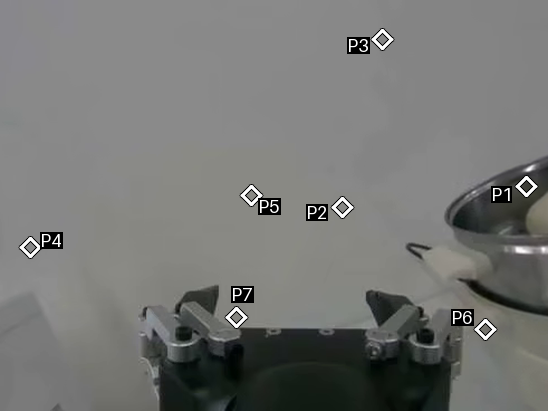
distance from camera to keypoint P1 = 486 millimeters.
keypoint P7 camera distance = 725 millimeters.
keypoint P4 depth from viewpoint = 730 millimeters.
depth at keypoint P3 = 647 millimeters.
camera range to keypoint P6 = 356 millimeters.
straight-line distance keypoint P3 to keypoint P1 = 341 millimeters.
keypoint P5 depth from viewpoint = 693 millimeters.
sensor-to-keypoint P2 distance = 684 millimeters.
